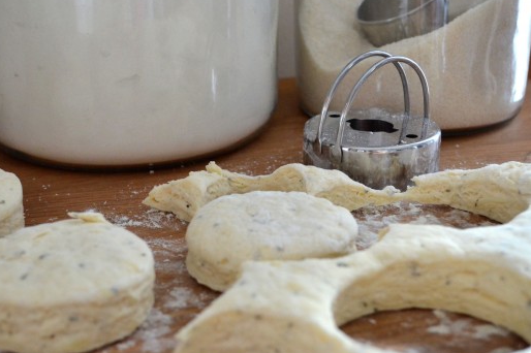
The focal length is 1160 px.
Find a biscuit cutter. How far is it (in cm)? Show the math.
Location: (374, 133)
Edges: (304, 136), (439, 130)
Apparent size = sqrt((439 - 304)**2 + (136 - 130)**2) = 135 px
True size ~ 6.1 cm
Distance = focal length * true size / apparent size = 1160 * 6.1 / 135 = 52.4 cm
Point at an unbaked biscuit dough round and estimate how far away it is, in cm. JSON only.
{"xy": [61, 286], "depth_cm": 40.5}
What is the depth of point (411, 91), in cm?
56.7
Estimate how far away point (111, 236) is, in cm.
43.8
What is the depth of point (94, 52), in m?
0.508
